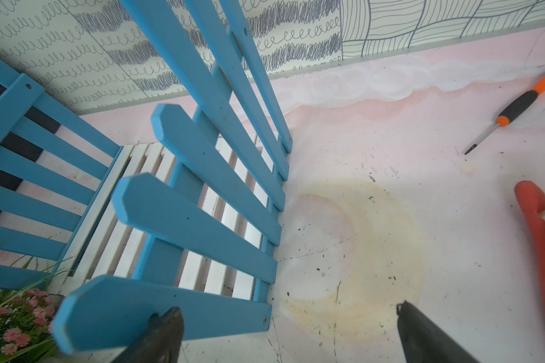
In this camera frame, the fingers aim at the orange screwdriver once they move up.
The side offset from the fingertips to the orange screwdriver works out to 25.8 centimeters to the right.
From where the picture was taken, the orange screwdriver is about 22.3 centimeters away.
